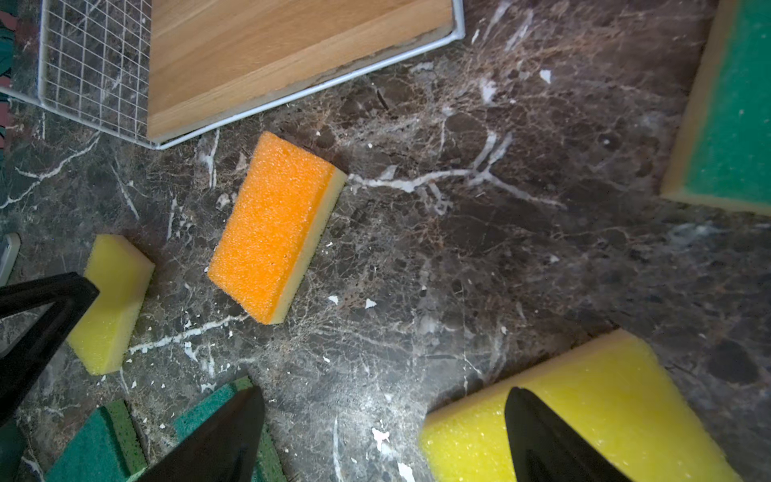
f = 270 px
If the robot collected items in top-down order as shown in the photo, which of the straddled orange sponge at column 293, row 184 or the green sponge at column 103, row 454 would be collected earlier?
the straddled orange sponge
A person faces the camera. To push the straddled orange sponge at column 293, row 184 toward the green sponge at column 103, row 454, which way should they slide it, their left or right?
right
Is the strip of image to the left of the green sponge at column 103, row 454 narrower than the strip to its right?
yes
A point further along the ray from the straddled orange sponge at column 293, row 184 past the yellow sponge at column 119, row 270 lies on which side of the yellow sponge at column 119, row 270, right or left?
left
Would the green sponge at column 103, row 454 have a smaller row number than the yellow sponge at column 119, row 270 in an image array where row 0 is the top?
no
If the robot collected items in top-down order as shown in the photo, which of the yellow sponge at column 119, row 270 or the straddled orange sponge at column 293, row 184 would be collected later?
the yellow sponge
